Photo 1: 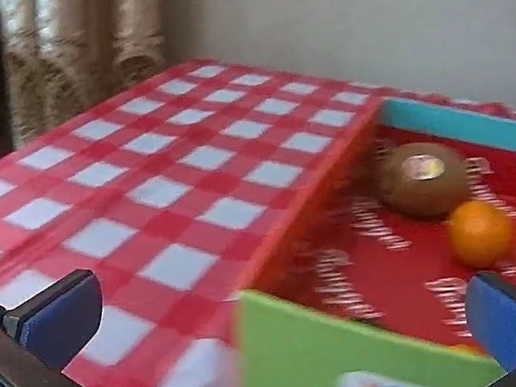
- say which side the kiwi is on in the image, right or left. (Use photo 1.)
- Right.
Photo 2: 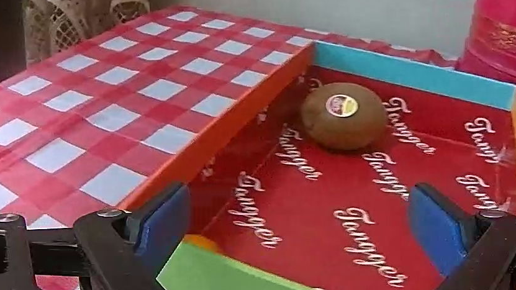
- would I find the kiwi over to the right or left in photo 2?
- Right.
